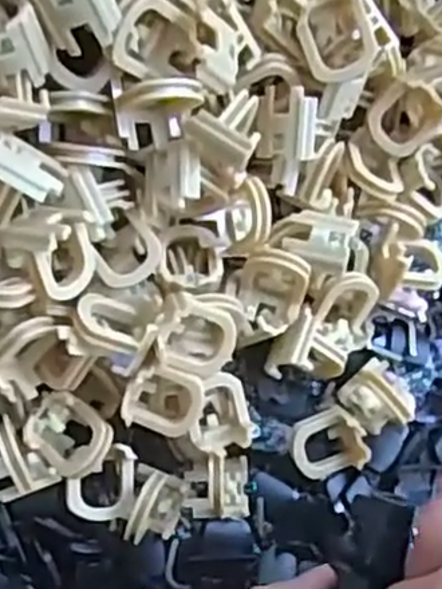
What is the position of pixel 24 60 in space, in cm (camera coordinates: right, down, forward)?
(-5.0, -5.8, 22.6)

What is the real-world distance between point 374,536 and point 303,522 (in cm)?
7.3

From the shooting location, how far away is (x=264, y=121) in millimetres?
275

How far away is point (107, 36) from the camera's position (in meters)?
0.229

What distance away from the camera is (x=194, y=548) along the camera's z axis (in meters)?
0.277

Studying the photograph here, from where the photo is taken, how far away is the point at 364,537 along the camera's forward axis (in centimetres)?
22.5

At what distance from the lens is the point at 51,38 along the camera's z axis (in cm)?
23.0

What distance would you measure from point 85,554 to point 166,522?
0.094ft

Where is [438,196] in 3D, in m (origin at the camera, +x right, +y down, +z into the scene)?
(0.080, -0.035, 0.316)

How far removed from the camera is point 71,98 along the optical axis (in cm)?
24.3

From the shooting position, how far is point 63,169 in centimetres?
24.6

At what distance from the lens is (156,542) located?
10.88 inches

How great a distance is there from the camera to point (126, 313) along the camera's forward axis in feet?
0.862

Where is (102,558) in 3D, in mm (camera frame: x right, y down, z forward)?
(-39, 86, 268)
